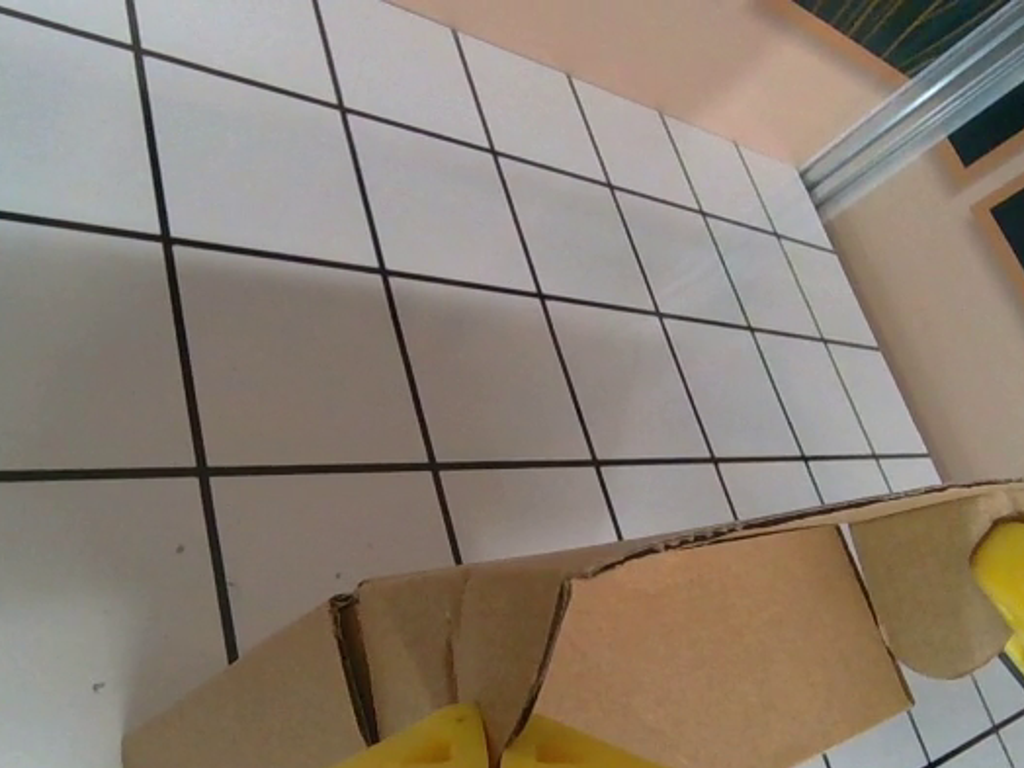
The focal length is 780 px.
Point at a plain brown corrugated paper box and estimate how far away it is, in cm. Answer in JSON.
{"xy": [724, 653], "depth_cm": 16.3}
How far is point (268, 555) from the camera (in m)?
0.277
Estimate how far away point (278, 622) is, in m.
0.269
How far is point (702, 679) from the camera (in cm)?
15.8
